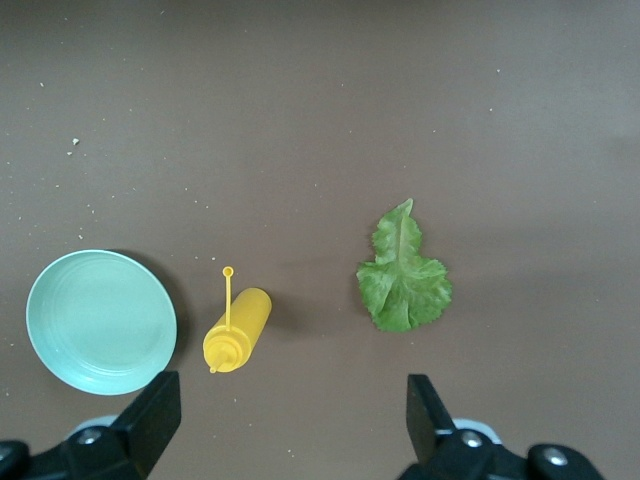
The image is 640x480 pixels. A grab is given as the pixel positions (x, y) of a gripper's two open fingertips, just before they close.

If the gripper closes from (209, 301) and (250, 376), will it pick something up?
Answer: Yes

